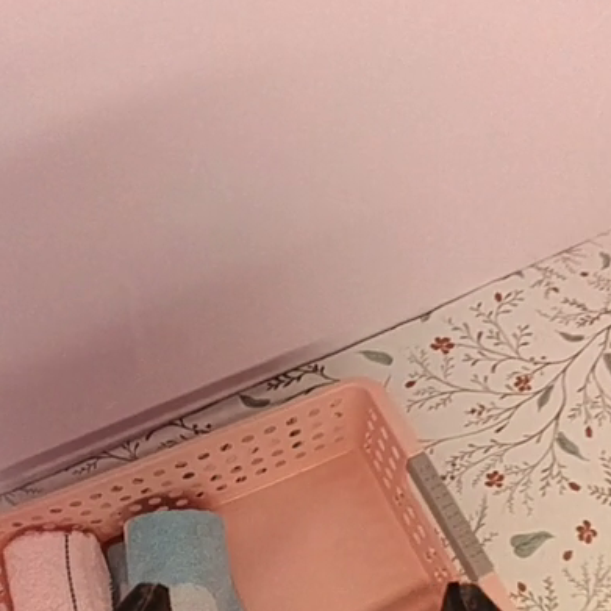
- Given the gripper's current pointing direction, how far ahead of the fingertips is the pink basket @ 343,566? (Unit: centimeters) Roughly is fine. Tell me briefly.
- Looks like 17 cm.
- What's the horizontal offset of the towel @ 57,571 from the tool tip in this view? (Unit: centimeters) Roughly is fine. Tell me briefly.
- 15 cm to the left, approximately.
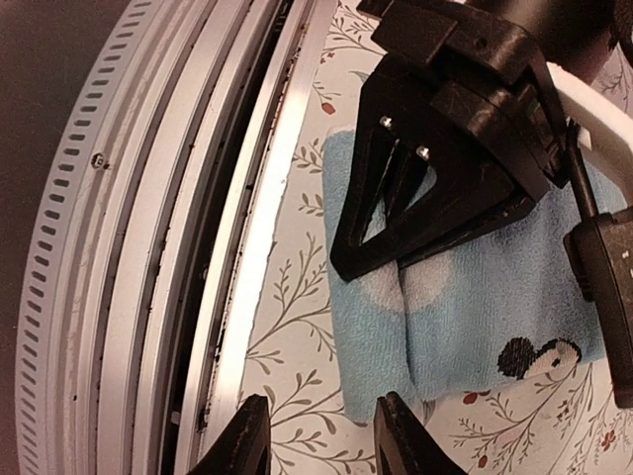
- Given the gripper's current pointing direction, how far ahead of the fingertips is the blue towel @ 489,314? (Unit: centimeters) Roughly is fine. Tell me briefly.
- Looks like 4 cm.
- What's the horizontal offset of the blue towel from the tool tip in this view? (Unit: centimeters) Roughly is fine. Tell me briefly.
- 7 cm to the right, approximately.
